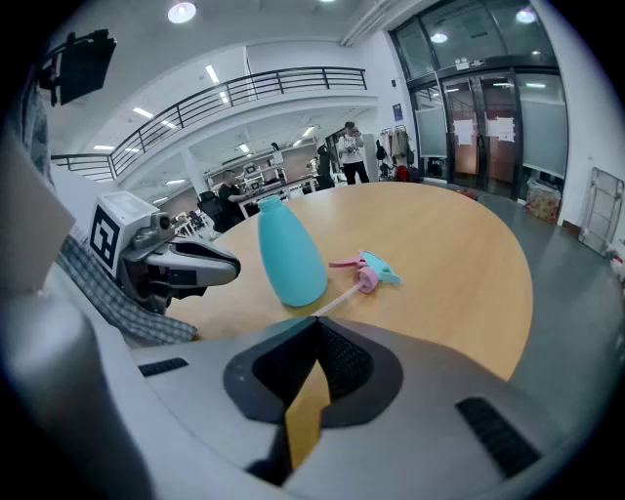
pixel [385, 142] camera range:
3.32 m.
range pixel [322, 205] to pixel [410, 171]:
4.03 m.
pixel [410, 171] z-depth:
3.22 m.
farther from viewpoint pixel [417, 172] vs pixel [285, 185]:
Pixel [417, 172].
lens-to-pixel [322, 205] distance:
0.58 m.
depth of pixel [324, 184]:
2.44 m.
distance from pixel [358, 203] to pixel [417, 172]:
4.03 m.
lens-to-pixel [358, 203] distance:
0.50 m.
